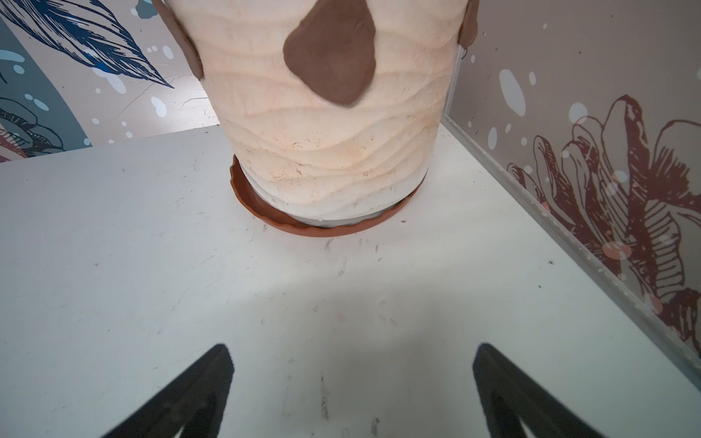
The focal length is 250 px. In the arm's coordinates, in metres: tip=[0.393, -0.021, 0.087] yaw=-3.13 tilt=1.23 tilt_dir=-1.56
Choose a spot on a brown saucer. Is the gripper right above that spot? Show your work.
Brown saucer: at (290, 224)
Spot straight below the gripper: (354, 398)
Offset right in the picture ≈ -0.059 m
Offset up in the picture ≈ 0.124 m
Picture right, in the arm's axes = (cos(yaw), sin(yaw)) = (cos(-3.13), sin(-3.13)) = (-1.000, -0.012)
Picture up, in the arm's axes = (-sin(yaw), cos(yaw)) = (0.012, -1.000)
Move = offset right · picture right + offset up · picture up = -0.059 · (-1.000, -0.012) + 0.124 · (0.012, -1.000) = (0.060, -0.123) m
Goal = tip + move = (0.393, -0.021) + (0.060, -0.123) = (0.453, -0.144) m
Length of the move = √(0.060² + (-0.123)²) = 0.137 m
Lined up (within 0.02 m)? 0.137 ≥ 0.02, so no
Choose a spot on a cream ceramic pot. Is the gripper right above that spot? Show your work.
Cream ceramic pot: at (334, 161)
Spot straight below the gripper: (354, 398)
Offset right in the picture ≈ -0.012 m
Offset up in the picture ≈ 0.105 m
Picture right, in the arm's axes = (cos(yaw), sin(yaw)) = (cos(-3.13), sin(-3.13)) = (-1.000, -0.012)
Picture up, in the arm's axes = (-sin(yaw), cos(yaw)) = (0.012, -1.000)
Move = offset right · picture right + offset up · picture up = -0.012 · (-1.000, -0.012) + 0.105 · (0.012, -1.000) = (0.013, -0.105) m
Goal = tip + move = (0.393, -0.021) + (0.013, -0.105) = (0.406, -0.126) m
Length of the move = √(0.013² + (-0.105)²) = 0.106 m
Lined up (within 0.02 m)? 0.106 ≥ 0.02, so no
